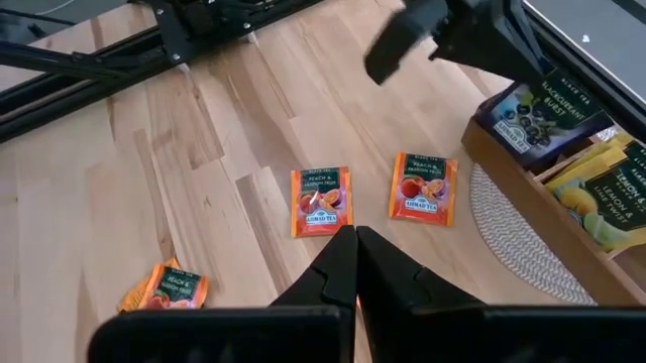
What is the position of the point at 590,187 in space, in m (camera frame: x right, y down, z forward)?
(0.207, 0.004, 0.256)

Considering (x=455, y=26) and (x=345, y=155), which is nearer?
(x=455, y=26)

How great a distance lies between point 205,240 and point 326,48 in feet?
0.968

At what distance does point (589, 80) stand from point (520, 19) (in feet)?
0.678

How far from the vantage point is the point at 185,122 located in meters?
0.427

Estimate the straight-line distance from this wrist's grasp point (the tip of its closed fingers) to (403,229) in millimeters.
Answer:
237

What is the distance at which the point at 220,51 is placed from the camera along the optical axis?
1.551 ft

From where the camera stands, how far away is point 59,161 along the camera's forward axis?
427mm

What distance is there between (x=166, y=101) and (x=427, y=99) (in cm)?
34.7

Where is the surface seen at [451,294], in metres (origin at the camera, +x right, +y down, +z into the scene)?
(0.023, 0.021, 0.061)

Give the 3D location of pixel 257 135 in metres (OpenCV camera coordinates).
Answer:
(-0.088, -0.058, 0.405)

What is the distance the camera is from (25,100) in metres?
0.459

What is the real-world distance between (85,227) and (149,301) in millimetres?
137

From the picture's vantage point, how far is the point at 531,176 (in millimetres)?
285

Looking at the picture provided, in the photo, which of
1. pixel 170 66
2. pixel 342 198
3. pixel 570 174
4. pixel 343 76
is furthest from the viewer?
pixel 170 66

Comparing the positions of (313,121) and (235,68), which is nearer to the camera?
(313,121)

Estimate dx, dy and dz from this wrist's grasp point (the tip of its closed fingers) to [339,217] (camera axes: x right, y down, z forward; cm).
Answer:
(0.1, 1.9, 23.7)

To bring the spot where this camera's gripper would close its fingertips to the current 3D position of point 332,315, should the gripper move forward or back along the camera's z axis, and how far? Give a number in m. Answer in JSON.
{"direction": "back", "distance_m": 0.075}

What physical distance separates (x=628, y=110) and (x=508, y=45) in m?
0.225

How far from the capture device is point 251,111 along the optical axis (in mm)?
421

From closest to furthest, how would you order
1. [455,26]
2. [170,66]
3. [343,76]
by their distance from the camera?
[455,26], [343,76], [170,66]

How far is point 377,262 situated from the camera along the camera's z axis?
0.076 meters

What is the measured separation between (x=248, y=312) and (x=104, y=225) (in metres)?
0.430

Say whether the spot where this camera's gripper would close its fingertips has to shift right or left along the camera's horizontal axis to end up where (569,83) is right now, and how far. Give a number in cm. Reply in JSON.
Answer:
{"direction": "right", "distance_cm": 16.7}

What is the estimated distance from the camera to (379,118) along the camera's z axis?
0.393 metres

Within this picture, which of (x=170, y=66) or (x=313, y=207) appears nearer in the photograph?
(x=313, y=207)

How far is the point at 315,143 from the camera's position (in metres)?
0.390
